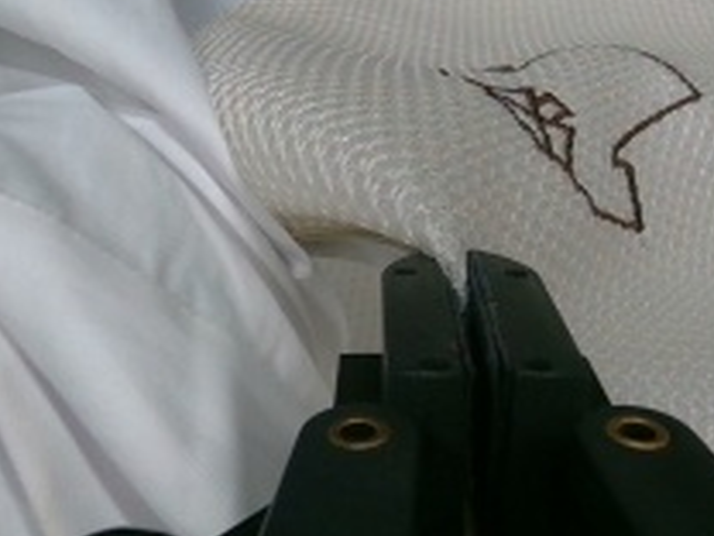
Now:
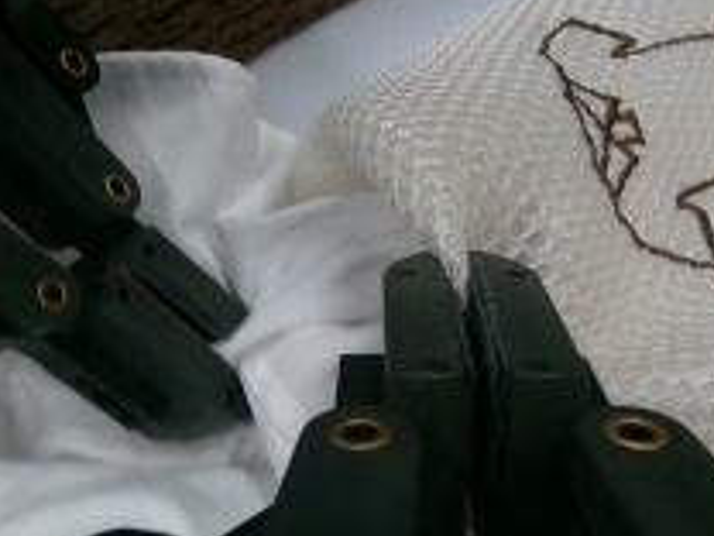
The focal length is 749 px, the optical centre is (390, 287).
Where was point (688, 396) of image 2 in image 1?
hidden
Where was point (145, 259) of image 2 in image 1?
moved
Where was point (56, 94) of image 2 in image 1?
moved
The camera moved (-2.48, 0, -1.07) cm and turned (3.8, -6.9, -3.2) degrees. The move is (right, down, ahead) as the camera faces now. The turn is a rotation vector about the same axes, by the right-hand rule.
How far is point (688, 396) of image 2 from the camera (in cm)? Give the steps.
In image 1: hidden, so can't triangulate
Depth ~ 16.3 cm
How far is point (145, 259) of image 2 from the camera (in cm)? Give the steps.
In image 1: it moved, so can't triangulate
Depth ~ 14.5 cm
